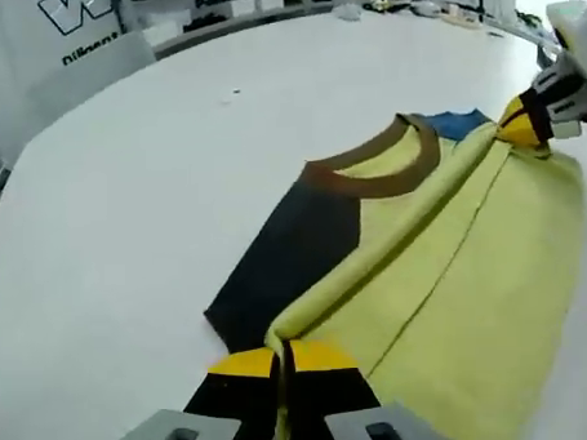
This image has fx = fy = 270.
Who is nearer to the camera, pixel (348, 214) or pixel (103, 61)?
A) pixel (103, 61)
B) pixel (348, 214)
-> B) pixel (348, 214)
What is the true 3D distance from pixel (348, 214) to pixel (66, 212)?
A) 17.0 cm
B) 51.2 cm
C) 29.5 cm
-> C) 29.5 cm
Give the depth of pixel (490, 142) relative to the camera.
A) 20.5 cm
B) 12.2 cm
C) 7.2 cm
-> A) 20.5 cm
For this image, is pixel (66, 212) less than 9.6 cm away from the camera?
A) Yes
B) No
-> B) No
